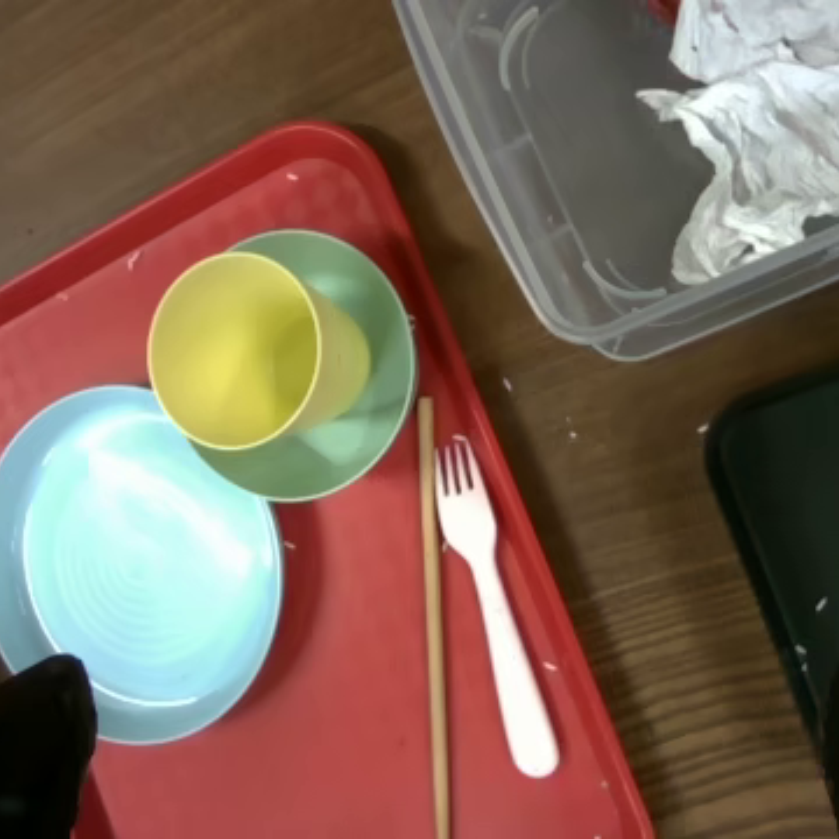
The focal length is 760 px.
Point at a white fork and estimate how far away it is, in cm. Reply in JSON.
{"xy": [469, 525], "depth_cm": 35.2}
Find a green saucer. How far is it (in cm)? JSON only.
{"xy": [313, 462], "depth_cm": 34.1}
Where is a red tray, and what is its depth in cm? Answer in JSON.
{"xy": [308, 767], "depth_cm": 38.3}
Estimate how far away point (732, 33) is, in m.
0.298
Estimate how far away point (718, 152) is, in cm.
31.1
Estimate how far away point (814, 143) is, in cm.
30.1
